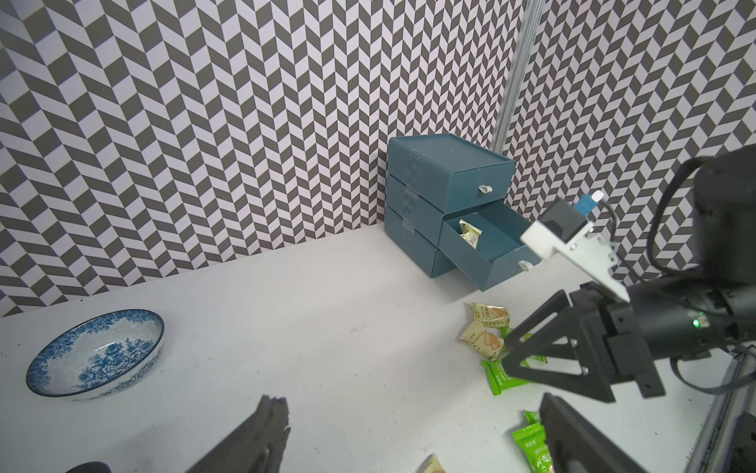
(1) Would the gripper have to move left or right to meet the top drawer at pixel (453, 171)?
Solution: right
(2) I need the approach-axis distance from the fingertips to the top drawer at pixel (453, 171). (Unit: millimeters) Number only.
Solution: 411
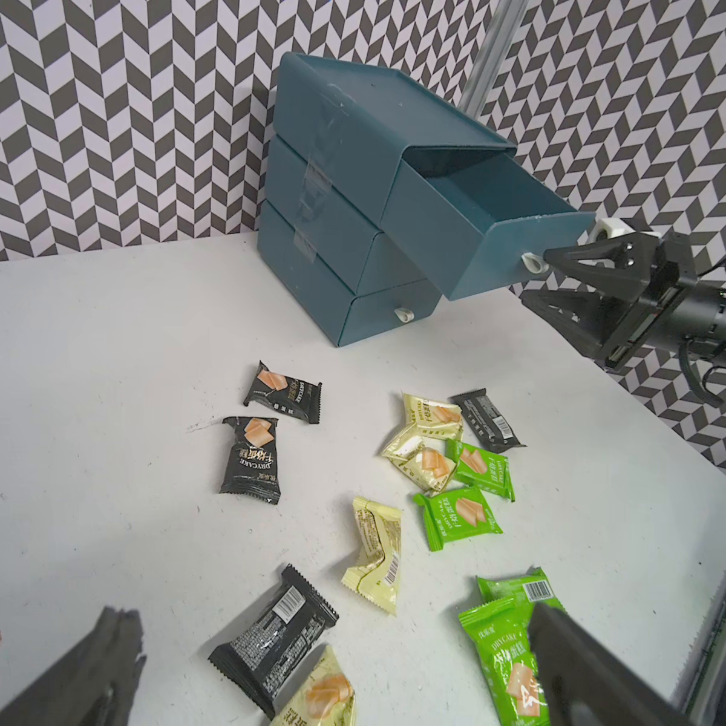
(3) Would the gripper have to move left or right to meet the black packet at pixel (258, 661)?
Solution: left
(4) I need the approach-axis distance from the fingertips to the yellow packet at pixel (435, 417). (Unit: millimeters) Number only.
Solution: 343
